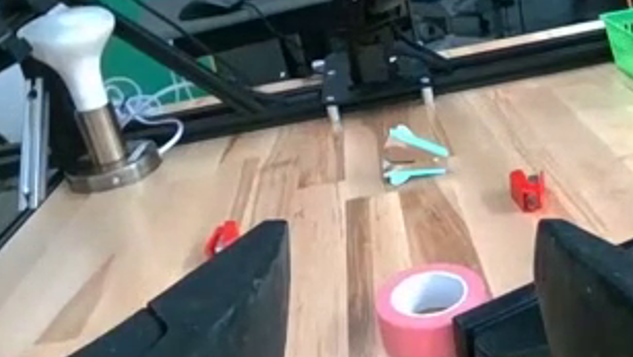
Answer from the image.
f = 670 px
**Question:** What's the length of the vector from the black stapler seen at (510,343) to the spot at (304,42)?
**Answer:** Approximately 92.2 centimetres.

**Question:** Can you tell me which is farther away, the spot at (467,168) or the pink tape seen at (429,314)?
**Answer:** The spot at (467,168).

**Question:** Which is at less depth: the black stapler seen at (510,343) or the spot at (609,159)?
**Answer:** The black stapler seen at (510,343).

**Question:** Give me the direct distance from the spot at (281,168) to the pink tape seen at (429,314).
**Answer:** Approximately 32.6 centimetres.

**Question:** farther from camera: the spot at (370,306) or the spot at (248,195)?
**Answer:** The spot at (248,195).

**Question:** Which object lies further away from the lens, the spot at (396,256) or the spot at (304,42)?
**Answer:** The spot at (304,42).

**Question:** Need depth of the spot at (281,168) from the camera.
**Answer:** Approximately 65.4 centimetres.

